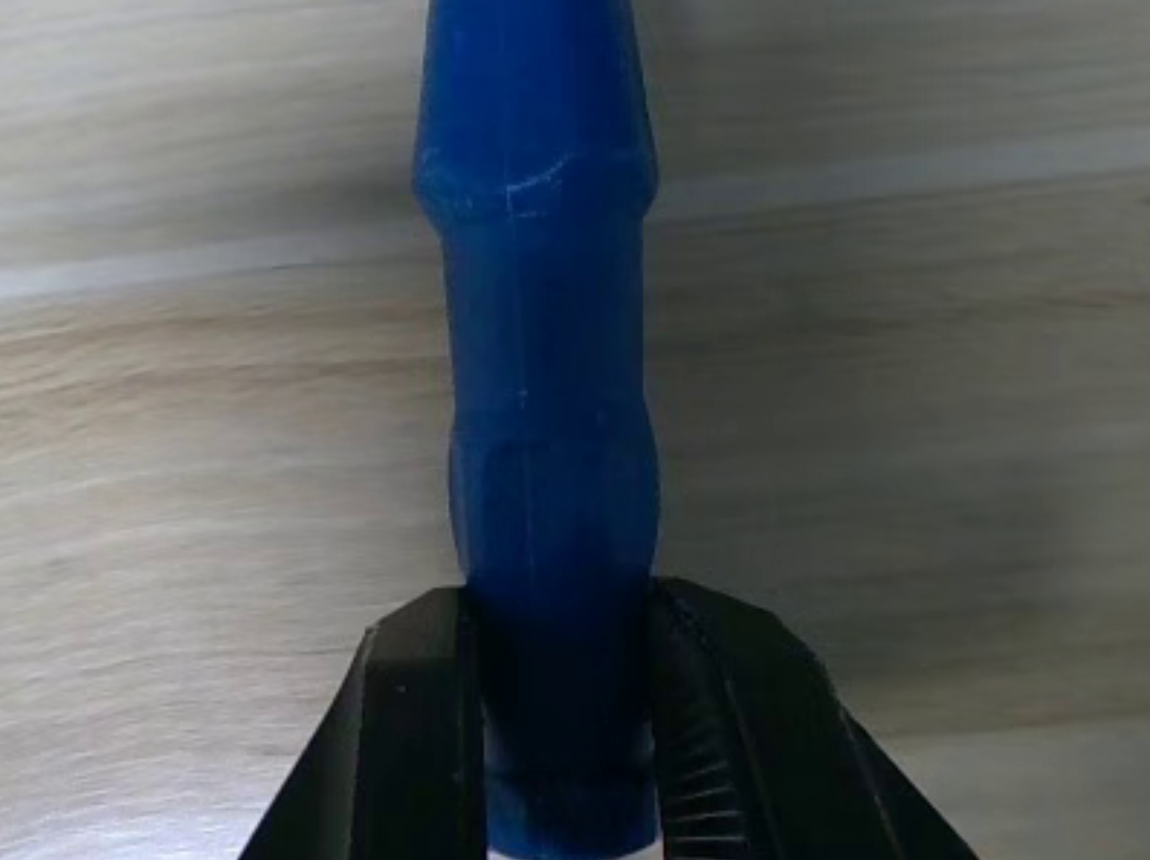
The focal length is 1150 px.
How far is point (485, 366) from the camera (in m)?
0.093
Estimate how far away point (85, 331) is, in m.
0.123
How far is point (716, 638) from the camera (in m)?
0.081
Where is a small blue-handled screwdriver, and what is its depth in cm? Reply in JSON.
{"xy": [537, 256], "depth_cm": 9.0}
